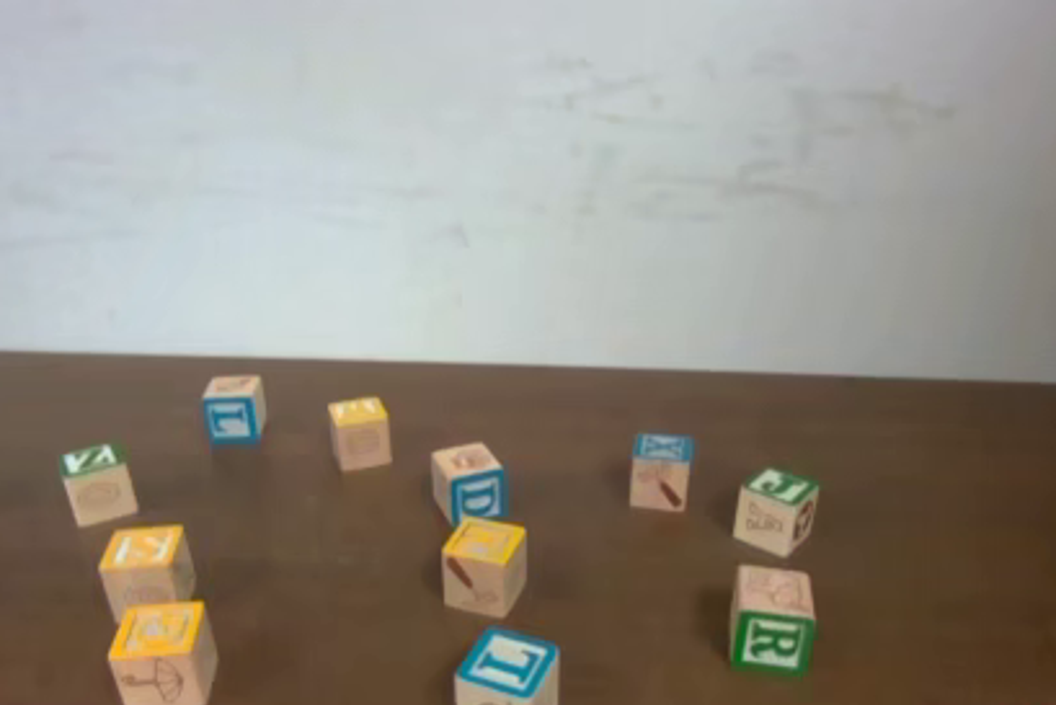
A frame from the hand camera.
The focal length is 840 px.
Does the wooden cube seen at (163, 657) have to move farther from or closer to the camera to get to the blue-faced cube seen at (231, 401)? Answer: farther
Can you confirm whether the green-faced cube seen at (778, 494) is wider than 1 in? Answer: yes
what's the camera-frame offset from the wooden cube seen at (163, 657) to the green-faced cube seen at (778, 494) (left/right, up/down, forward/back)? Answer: 10.4 in right, 2.2 in up and 4.3 in forward
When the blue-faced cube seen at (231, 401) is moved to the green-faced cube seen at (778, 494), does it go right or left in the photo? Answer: right
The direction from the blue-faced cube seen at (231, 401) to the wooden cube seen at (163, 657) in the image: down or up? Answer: down
